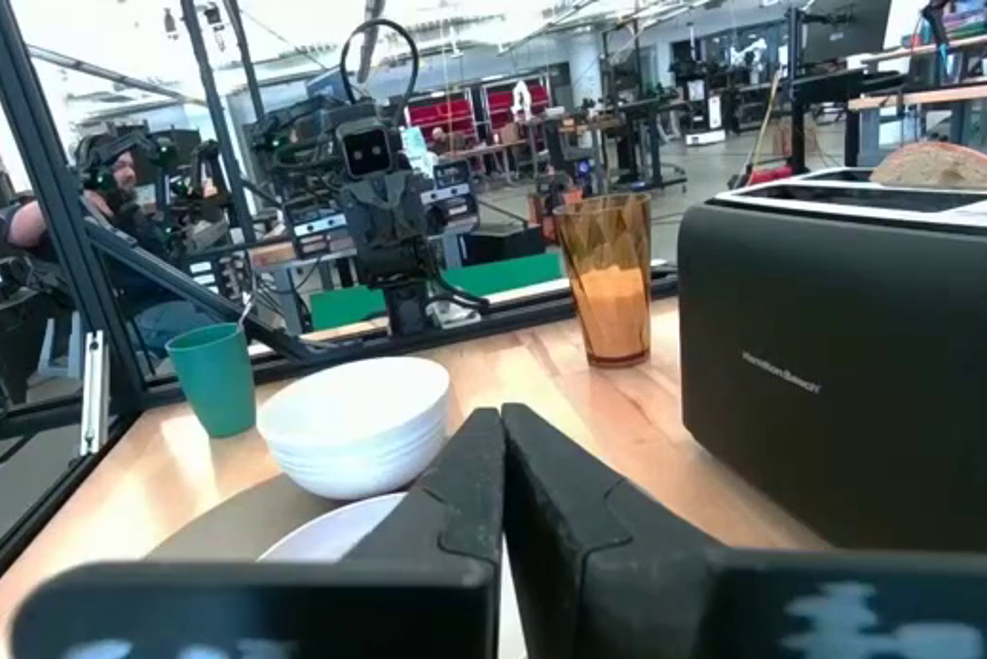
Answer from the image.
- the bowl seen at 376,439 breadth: 13 cm.
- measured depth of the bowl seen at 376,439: 42 cm.
